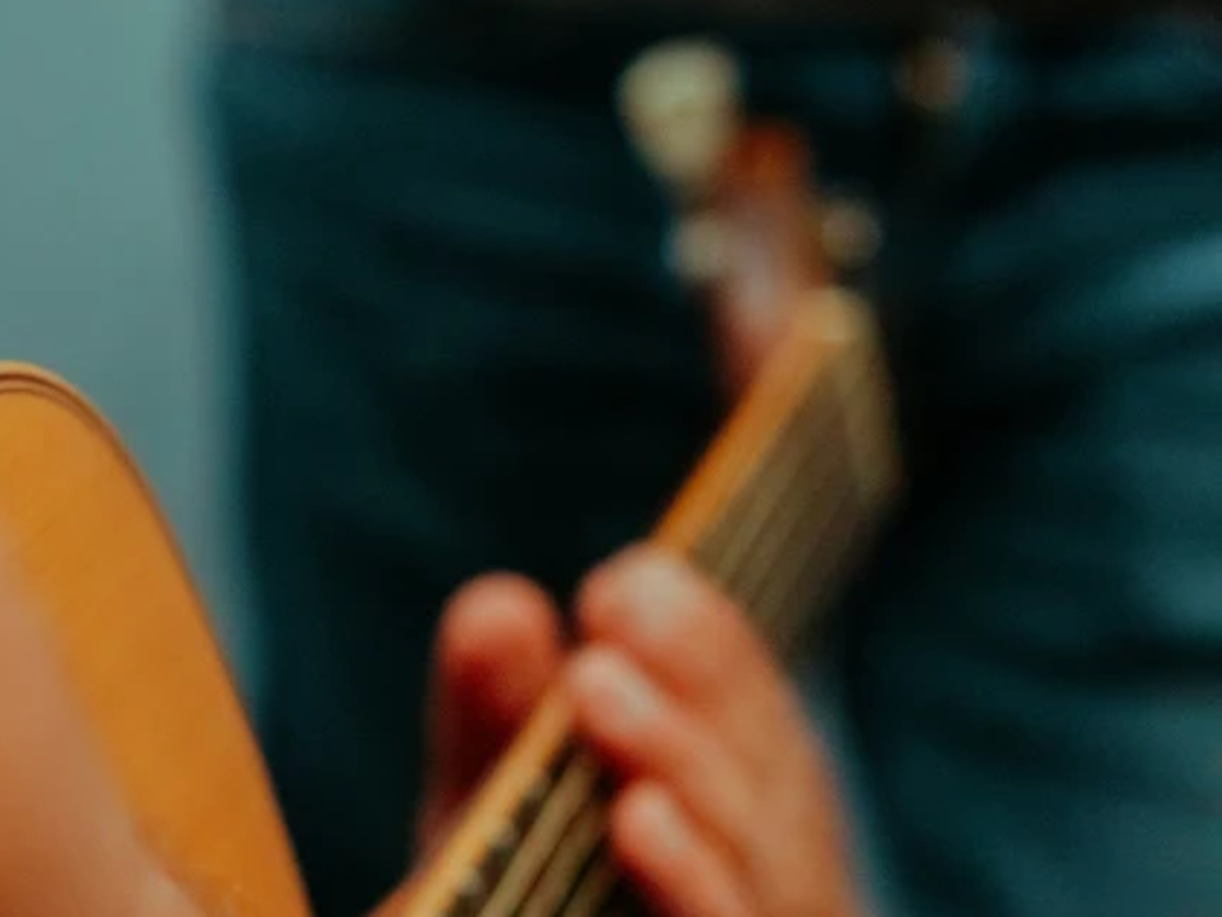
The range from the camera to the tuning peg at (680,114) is 0.749m.
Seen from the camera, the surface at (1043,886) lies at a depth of 0.730m.
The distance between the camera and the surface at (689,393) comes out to 0.780m.
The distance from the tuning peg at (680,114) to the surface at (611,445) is 0.077m.
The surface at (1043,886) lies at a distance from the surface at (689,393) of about 0.136m.
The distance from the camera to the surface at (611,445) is 0.786m.
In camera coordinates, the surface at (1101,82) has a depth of 0.740m.
